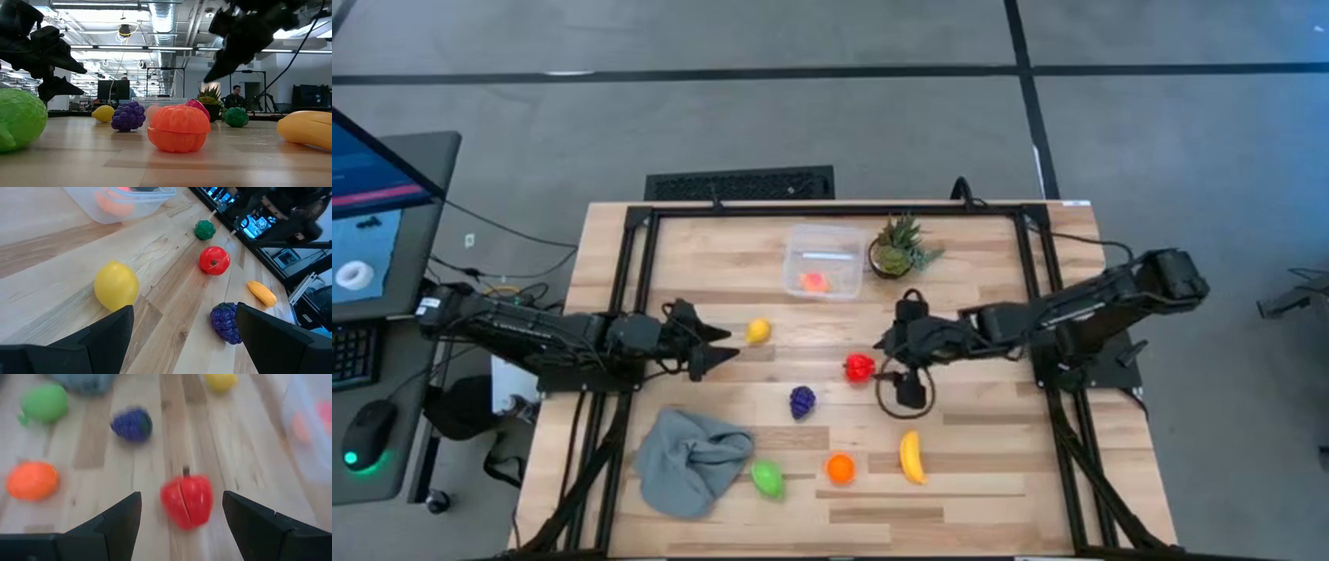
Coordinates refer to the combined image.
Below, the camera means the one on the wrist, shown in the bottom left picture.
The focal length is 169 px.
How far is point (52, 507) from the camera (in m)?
0.217
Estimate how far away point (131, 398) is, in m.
0.307
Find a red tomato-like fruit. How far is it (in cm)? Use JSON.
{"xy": [186, 500], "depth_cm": 16.5}
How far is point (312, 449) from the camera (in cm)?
18.9
